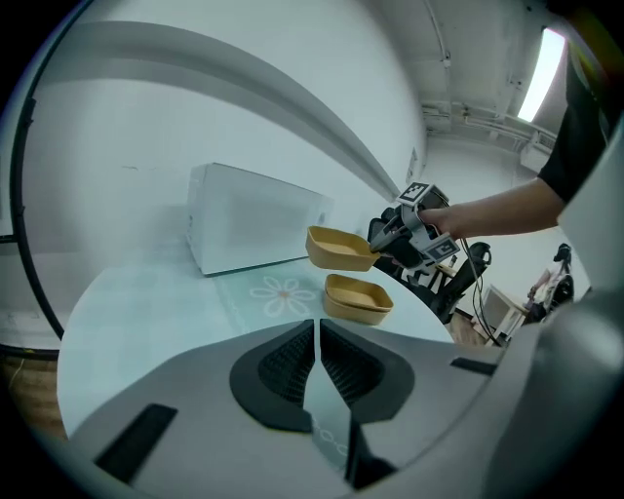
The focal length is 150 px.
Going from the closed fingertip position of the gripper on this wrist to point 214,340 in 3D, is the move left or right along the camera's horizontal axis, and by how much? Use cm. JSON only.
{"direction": "left", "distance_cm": 15.8}

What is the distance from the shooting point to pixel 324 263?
0.30 meters

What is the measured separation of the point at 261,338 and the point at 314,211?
46.3 cm

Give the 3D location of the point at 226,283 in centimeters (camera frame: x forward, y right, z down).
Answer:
(31.2, -20.4, 8.1)

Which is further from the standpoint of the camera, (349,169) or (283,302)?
(349,169)

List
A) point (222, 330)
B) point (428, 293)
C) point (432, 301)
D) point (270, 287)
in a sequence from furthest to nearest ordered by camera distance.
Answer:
point (428, 293)
point (432, 301)
point (270, 287)
point (222, 330)

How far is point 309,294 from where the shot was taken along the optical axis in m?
0.37

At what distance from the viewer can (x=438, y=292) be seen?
3.143 feet

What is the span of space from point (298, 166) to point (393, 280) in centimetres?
79.0

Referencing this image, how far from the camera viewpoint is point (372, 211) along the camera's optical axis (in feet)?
5.55

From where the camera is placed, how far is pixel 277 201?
367mm

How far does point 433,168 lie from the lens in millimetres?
2067

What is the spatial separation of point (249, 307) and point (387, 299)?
32.7 centimetres

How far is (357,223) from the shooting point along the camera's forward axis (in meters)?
1.52

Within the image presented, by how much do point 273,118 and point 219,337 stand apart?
0.87 m

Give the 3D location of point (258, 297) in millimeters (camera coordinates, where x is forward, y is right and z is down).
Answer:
(304, -120, 108)

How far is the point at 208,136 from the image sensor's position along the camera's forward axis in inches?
17.12

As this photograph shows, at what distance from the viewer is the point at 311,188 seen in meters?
0.92

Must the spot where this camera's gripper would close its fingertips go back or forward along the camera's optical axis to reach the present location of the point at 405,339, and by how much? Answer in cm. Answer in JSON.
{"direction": "back", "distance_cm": 4.5}

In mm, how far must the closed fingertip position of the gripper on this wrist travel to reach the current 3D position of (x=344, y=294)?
302

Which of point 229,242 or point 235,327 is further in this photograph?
point 229,242

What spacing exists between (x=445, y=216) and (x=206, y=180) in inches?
17.20

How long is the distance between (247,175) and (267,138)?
1.669 ft

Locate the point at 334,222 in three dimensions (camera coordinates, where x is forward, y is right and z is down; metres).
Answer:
(1.237, 0.181, -0.224)

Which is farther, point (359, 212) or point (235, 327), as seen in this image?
point (359, 212)

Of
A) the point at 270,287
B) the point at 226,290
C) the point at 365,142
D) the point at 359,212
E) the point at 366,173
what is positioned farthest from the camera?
the point at 359,212

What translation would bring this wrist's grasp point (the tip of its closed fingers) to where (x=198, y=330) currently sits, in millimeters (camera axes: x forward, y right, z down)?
(70, -190, 77)
